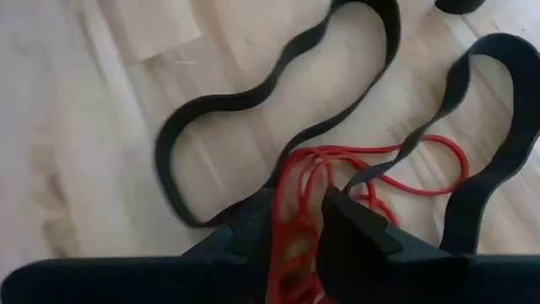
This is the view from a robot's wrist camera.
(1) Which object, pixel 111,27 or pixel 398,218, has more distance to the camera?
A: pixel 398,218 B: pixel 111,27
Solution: B
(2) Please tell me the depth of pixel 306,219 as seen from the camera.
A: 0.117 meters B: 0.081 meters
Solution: A
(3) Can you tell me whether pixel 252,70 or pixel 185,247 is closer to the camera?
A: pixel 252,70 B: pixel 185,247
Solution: B
